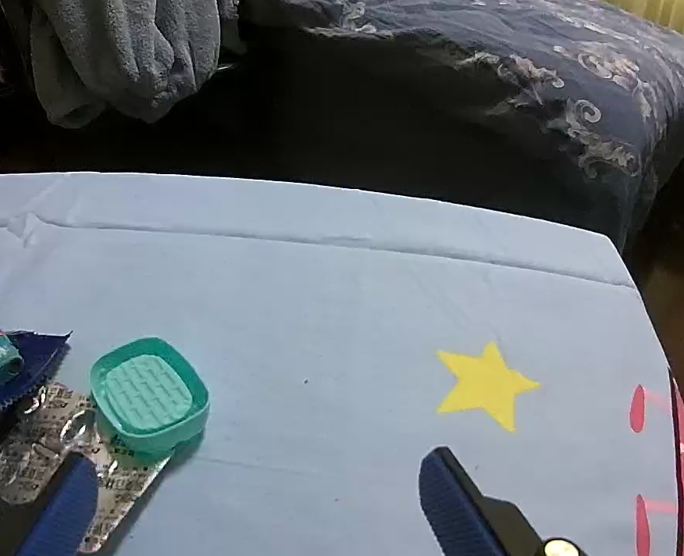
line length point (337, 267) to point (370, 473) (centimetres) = 12
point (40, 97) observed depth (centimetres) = 54
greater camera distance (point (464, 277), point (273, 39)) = point (273, 39)
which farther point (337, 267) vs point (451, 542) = point (337, 267)
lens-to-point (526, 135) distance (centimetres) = 48
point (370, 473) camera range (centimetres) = 17
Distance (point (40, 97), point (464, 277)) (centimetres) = 62
